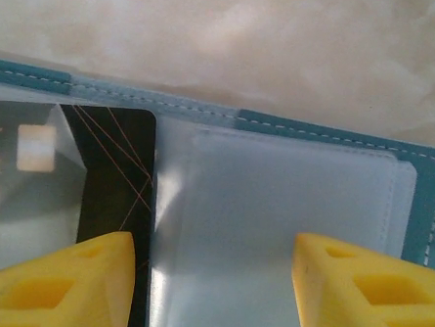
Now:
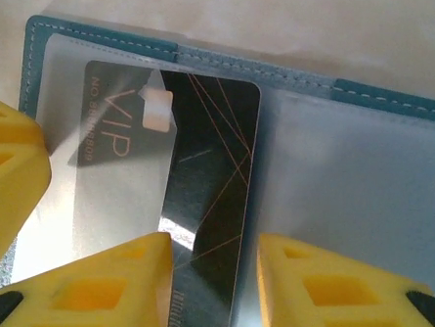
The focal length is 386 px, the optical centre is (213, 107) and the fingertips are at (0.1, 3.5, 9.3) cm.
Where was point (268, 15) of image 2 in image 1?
[169, 47]
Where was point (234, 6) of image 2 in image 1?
[133, 34]
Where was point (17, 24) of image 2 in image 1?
out of view
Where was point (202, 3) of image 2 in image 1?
[98, 28]
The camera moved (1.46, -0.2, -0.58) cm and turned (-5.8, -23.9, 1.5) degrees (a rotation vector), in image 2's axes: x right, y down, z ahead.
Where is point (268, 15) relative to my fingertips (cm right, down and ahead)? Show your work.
In image 1: (169, 47)
Lens distortion: small
Without the rotation = (169, 47) rotated by (5.8, 23.9, -1.5) degrees = (333, 1)
Parallax in x = 333 - 268 = 65 px
Pixels from centre = 333 - 213 = 120 px
Depth = (focal length * move right - pixels from centre * move ahead) / parallax = (386 * 1.46 - 120 * (-0.58)) / 65 = (563.56 - (-69.6)) / 65 = 633.16 / 65 = 9.7 cm
Right of the camera = (x - centre x) * depth / focal length = (268 - 213) * 9.7 / 386 = 1.4 cm
Down from the camera = (y - centre y) * depth / focal length = (15 - 107) * 9.7 / 386 = -2.3 cm
From the fingertips = (right, down, depth) - fingertips = (1.4, -2.3, 9.7) - (0.1, 3.5, 9.3) = (1.3, -5.8, 0.4) cm
Would the fingertips close on that exact spot? no
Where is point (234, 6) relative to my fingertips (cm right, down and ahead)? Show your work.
In image 1: (133, 34)
Lens distortion: small
Without the rotation = (133, 34) rotated by (5.8, 23.9, -1.5) degrees = (294, -8)
Parallax in x = 294 - 234 = 60 px
Pixels from centre = 294 - 213 = 81 px
Depth = (focal length * move right - pixels from centre * move ahead) / parallax = (386 * 1.46 - 81 * (-0.58)) / 60 = (563.56 - (-46.98)) / 60 = 610.54 / 60 = 10.2 cm
Right of the camera = (x - centre x) * depth / focal length = (234 - 213) * 10.2 / 386 = 0.6 cm
Down from the camera = (y - centre y) * depth / focal length = (6 - 107) * 10.2 / 386 = -2.7 cm
From the fingertips = (right, down, depth) - fingertips = (0.6, -2.7, 10.2) - (0.1, 3.5, 9.3) = (0.5, -6.2, 0.9) cm
Would the fingertips close on that exact spot? no
